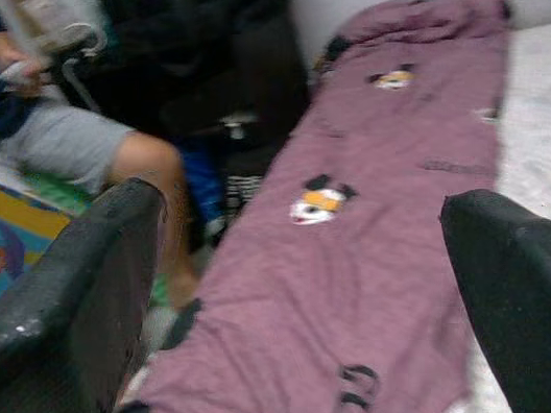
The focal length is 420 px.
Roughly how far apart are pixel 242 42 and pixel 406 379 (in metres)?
0.88

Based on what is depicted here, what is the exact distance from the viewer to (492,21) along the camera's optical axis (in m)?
0.99

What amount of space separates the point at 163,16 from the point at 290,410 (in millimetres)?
892

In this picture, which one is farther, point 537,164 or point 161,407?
point 537,164

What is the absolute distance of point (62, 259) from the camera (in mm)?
65

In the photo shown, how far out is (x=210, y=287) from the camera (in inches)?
25.77

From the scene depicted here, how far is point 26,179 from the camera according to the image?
0.97 m

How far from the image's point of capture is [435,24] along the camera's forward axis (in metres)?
1.07

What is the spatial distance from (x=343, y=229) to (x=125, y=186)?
0.57m

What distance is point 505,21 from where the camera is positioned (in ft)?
3.24

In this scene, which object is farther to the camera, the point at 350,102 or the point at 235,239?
the point at 350,102

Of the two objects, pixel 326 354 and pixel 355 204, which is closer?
pixel 326 354

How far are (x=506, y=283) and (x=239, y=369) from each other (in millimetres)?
476

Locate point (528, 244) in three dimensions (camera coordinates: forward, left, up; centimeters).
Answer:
(7.1, -4.2, -0.6)

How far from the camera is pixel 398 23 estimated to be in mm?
1116

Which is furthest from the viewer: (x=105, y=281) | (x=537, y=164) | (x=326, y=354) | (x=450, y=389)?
(x=537, y=164)

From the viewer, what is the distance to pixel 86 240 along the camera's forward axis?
6.8 centimetres

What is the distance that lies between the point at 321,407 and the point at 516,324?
40.6 cm

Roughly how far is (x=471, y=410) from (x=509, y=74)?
2.472ft

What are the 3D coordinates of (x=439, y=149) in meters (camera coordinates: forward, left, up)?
(0.721, -0.281, 0.097)

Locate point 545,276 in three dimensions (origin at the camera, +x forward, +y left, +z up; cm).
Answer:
(6.6, -4.1, -1.1)

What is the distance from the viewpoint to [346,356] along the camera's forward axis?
0.47m

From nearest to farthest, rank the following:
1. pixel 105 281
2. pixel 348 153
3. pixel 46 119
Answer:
pixel 105 281 < pixel 348 153 < pixel 46 119
